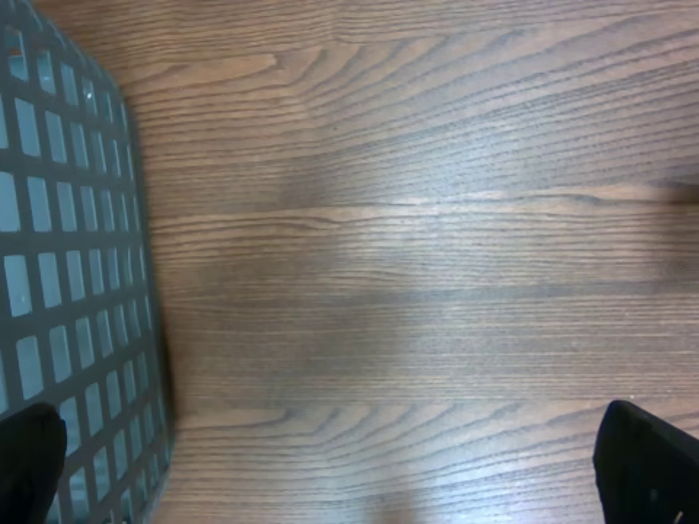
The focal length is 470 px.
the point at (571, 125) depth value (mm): 358
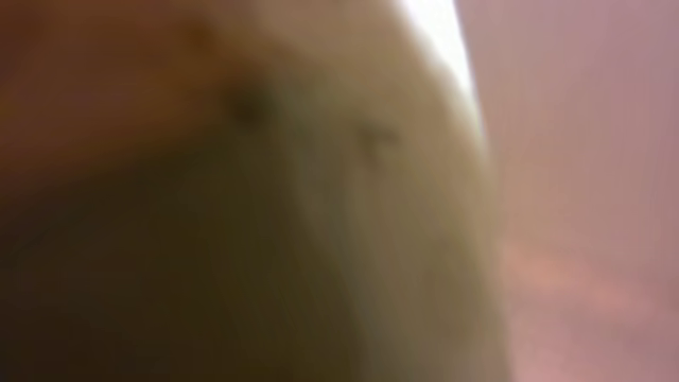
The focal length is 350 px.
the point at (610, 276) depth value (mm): 475
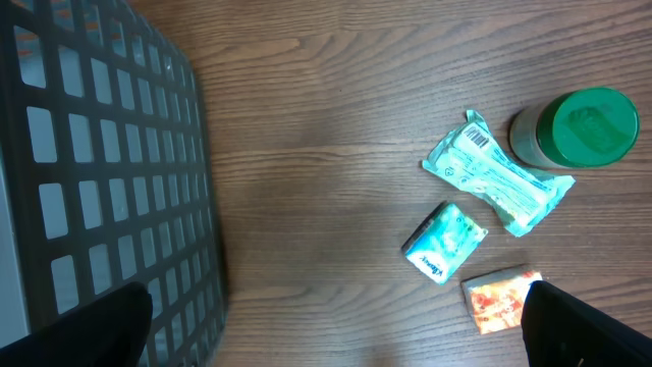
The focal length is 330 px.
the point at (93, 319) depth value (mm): 67
